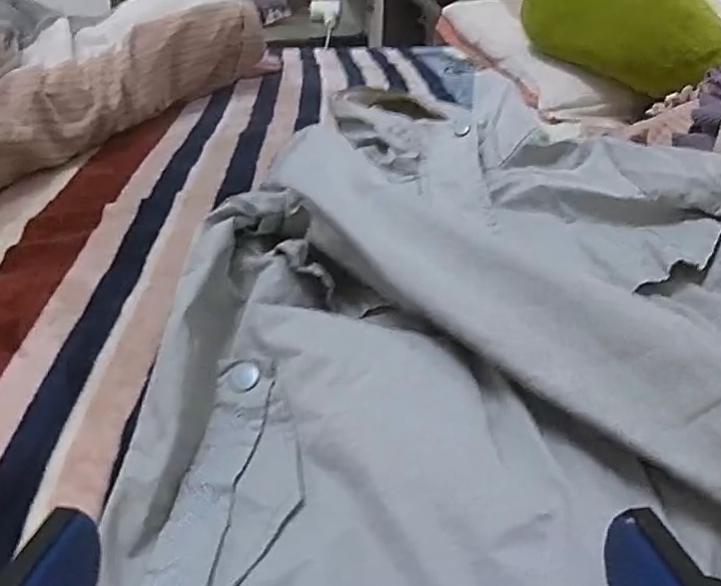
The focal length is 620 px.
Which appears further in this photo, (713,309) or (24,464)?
(713,309)

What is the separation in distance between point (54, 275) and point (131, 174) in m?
0.221

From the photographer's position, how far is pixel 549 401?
0.295 metres

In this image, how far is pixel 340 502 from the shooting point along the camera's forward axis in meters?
0.265

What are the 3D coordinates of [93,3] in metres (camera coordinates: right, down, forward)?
(-1.278, -1.424, 2.529)

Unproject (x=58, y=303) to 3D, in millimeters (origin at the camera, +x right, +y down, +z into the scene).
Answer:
(-225, 5, 418)

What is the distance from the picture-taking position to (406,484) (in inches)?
10.34

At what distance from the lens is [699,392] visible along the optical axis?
0.877ft

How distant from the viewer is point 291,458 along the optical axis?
284mm

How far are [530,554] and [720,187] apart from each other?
1.160 feet

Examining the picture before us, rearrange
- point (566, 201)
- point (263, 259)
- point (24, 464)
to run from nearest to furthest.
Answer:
point (24, 464) → point (263, 259) → point (566, 201)

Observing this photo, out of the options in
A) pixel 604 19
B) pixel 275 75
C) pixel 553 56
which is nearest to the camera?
pixel 604 19

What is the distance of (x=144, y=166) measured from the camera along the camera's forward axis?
2.160 feet

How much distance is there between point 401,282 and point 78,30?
688 mm

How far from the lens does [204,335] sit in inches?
12.81

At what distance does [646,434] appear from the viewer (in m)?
0.267

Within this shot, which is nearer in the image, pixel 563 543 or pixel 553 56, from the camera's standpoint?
pixel 563 543

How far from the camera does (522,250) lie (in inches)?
13.60

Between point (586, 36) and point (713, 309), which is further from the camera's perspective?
point (586, 36)

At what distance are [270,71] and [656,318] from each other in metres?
0.906

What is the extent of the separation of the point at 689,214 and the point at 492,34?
0.773m

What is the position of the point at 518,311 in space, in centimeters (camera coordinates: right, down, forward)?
(8.5, 1.0, 32.1)

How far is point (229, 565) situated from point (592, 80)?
2.814ft
